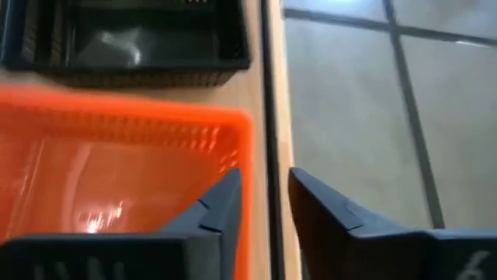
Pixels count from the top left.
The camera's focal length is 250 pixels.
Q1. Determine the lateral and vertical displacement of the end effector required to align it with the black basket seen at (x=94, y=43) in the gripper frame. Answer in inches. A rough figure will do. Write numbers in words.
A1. Seven inches to the left, two inches up.

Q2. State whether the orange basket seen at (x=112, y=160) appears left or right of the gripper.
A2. Left.

